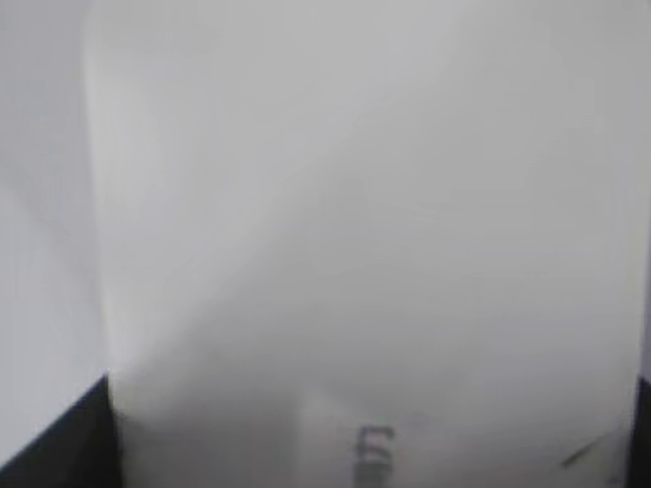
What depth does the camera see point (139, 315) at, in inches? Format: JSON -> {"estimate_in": 4}
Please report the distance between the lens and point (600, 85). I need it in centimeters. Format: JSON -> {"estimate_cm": 9}
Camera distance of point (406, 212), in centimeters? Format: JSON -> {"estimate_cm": 9}
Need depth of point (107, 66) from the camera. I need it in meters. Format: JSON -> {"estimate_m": 0.09}
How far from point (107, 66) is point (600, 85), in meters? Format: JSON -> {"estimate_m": 0.05}
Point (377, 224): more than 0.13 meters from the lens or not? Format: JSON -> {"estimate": false}
